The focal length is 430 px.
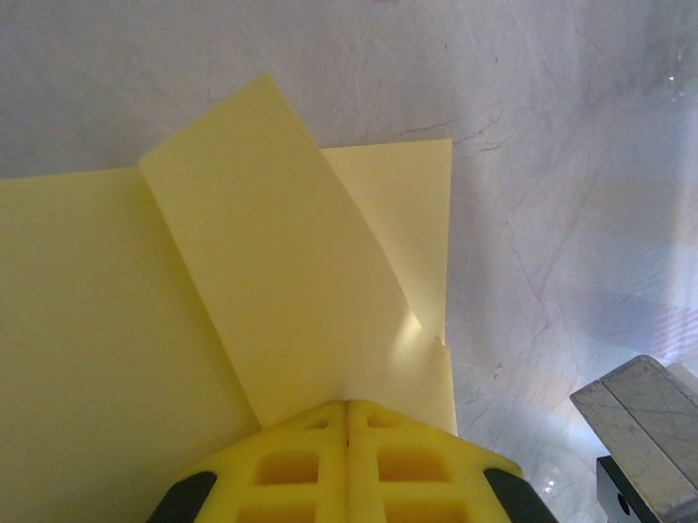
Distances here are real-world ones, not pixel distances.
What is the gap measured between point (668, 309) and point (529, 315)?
23.6cm

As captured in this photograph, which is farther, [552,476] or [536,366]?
[552,476]

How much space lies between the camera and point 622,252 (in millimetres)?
211

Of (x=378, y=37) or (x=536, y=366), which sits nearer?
(x=378, y=37)

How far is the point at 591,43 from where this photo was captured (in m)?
0.144

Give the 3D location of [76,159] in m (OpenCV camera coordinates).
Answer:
(-0.033, -0.013, 0.053)

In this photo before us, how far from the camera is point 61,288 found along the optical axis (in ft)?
0.178

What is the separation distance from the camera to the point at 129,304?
6.0 centimetres

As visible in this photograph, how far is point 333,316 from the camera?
81mm

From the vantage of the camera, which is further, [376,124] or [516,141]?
[516,141]

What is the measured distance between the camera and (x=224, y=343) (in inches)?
2.73

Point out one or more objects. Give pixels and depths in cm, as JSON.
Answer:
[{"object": "paper", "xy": [98, 349], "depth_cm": 5.9}]

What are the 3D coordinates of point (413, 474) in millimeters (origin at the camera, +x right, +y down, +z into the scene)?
(12, 36, 73)

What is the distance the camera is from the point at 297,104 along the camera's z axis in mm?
72

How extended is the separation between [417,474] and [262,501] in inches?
1.11

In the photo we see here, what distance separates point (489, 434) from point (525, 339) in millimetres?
35

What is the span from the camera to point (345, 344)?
8.4cm
